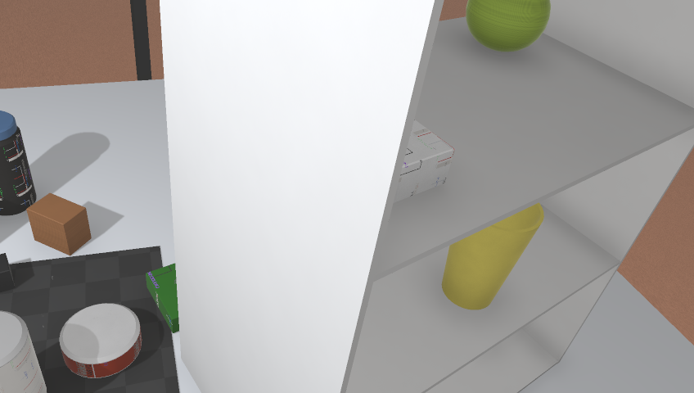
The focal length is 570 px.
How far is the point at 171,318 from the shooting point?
0.681 m

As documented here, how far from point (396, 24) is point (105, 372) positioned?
56.4 cm

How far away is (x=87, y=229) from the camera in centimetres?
78.5

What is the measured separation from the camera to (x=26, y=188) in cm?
80.5

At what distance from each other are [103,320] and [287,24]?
1.651 ft

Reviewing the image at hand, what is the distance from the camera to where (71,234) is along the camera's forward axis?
75.7 cm

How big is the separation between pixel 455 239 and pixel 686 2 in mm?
354

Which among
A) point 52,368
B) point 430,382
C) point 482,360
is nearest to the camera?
point 430,382

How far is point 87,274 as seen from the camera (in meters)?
0.749

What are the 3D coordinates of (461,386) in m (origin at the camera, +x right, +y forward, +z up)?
(0.140, 0.693, -0.231)

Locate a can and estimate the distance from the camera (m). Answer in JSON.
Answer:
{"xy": [101, 340], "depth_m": 0.635}

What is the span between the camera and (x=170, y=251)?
0.804 meters

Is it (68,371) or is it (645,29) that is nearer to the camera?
(645,29)

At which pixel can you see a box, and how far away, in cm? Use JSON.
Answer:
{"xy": [59, 223], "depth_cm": 73.8}

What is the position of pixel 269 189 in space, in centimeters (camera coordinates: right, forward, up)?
(-4.8, 35.5, 0.4)

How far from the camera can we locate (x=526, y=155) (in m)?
0.415

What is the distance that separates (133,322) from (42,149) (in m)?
0.443

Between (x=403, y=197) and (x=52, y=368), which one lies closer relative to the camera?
(x=403, y=197)

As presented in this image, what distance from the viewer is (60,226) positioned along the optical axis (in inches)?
29.13
